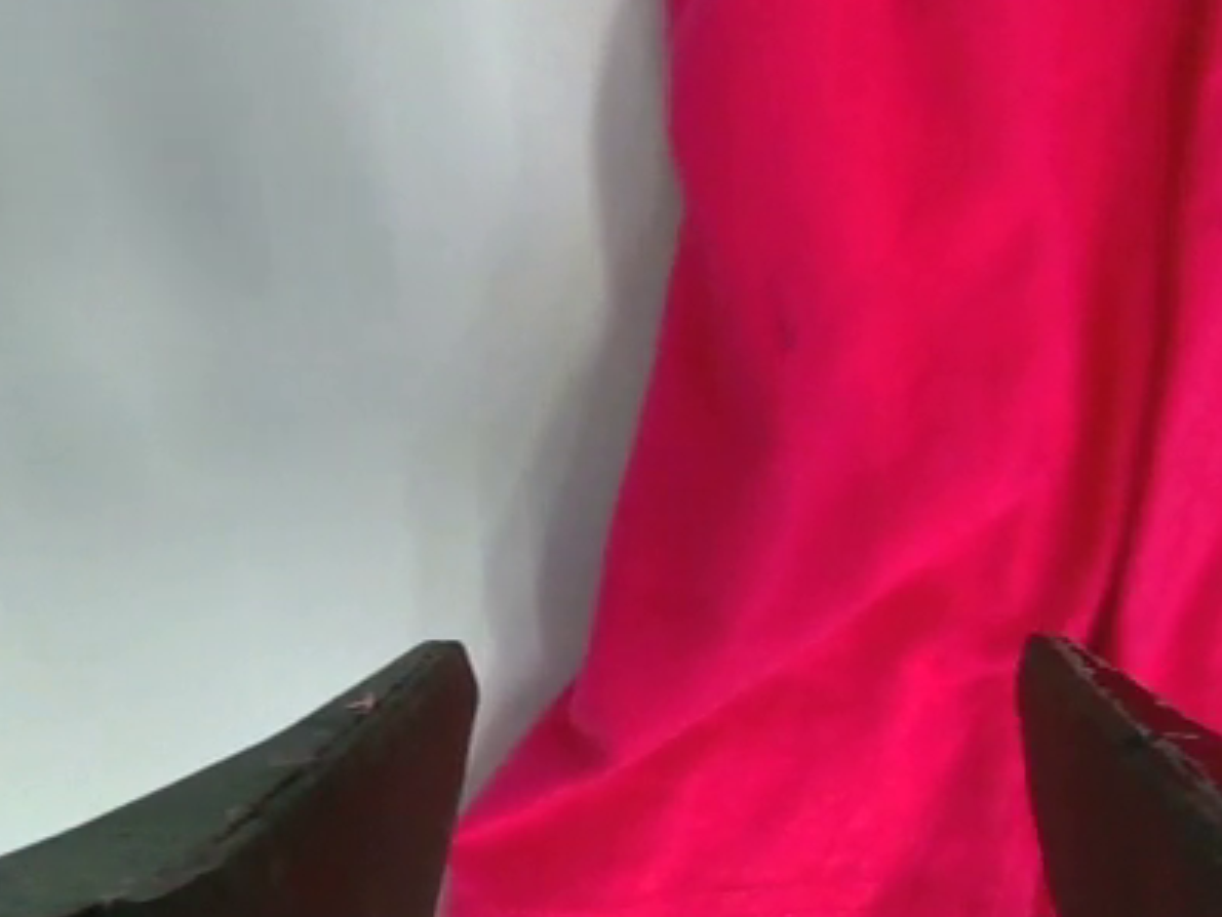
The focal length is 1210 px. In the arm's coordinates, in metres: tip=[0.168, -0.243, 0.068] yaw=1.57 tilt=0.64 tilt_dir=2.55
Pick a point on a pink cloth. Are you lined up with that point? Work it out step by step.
Pink cloth: at (1100, 103)
Where the gripper would land, going straight down: (610, 527)
Offset right in the image ≈ 0.090 m
Offset up in the image ≈ 0.065 m
Image right, in the arm's axes = (cos(yaw), sin(yaw)) = (cos(1.57), sin(1.57)) = (0.001, 1.000)
Image up, in the arm's axes = (-sin(yaw), cos(yaw)) = (-1.000, 0.001)
Move = offset right · image right + offset up · image up = 0.090 · (0.001, 1.000) + 0.065 · (-1.000, 0.001) = (-0.065, 0.090) m
Target = tip + move = (0.168, -0.243) + (-0.065, 0.090) = (0.103, -0.153) m
Distance to move = √((-0.065)² + 0.090²) = 0.111 m
Lined up (within 0.02 m)? 0.111 ≥ 0.02, so no
